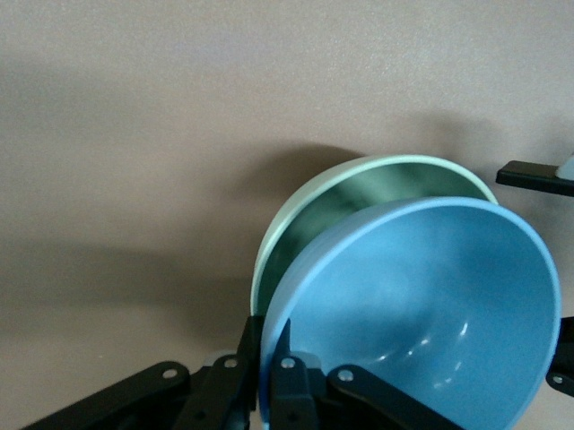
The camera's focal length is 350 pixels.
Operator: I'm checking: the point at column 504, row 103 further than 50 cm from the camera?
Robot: no
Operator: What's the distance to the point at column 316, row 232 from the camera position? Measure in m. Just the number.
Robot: 0.193
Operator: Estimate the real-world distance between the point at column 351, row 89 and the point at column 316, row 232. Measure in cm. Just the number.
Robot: 7.9
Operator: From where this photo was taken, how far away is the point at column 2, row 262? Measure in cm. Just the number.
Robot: 17.8
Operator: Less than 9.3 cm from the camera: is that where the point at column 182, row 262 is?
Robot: no
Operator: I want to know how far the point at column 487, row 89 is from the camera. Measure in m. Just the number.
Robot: 0.200
